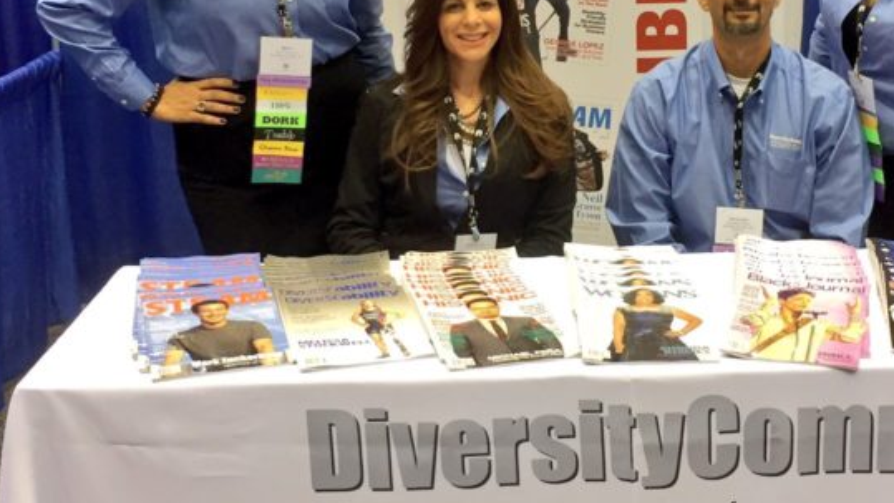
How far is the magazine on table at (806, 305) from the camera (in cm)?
176.5
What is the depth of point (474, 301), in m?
1.786
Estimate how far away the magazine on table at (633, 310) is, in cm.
179.0
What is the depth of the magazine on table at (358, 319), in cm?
179.7
